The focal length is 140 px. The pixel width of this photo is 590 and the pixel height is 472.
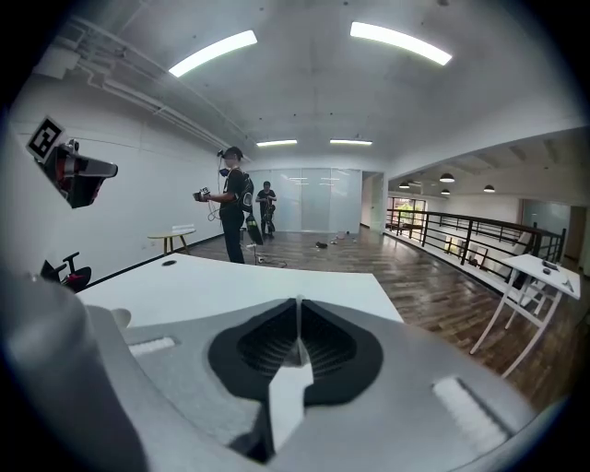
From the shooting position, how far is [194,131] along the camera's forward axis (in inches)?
82.85

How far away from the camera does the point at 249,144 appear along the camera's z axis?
4319mm

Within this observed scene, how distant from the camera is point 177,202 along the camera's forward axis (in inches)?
94.16

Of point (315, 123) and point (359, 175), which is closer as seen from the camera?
point (315, 123)

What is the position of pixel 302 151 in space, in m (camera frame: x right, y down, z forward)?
(0.105, -2.889, 4.404)

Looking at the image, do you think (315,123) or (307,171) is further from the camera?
(307,171)

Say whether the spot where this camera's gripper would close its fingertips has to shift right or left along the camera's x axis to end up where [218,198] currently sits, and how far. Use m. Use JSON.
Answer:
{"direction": "left", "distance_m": 0.832}

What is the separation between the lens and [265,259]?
243.2 centimetres

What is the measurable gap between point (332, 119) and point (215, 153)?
3.477m

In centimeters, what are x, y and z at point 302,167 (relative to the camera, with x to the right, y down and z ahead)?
(10.5, -233.1, 450.7)

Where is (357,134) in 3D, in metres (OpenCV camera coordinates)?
(1.872, -3.312, 3.805)

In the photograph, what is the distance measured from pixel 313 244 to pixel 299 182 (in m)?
2.429

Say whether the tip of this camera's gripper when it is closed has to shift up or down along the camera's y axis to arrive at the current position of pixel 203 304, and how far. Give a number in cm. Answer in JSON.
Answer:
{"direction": "down", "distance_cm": 10.5}

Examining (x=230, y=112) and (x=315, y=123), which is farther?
(x=315, y=123)

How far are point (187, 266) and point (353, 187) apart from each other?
16.043 ft

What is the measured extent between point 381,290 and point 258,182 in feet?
17.110

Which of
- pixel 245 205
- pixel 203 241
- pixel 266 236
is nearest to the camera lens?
pixel 245 205

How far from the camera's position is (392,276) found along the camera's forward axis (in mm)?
1782

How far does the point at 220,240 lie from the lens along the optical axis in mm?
3601

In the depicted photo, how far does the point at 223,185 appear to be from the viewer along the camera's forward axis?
3889mm

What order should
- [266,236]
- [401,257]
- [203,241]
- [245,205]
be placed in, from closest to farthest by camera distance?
[245,205], [401,257], [203,241], [266,236]

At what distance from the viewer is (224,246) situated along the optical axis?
309.1 cm

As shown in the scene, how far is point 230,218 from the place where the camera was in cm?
138.5

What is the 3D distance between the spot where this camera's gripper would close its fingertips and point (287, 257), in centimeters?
248.8

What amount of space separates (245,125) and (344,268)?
15.714 ft

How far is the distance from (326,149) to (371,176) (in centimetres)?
199.4

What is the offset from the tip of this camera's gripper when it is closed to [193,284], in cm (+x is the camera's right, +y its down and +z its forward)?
(-29.8, 8.7, 22.6)
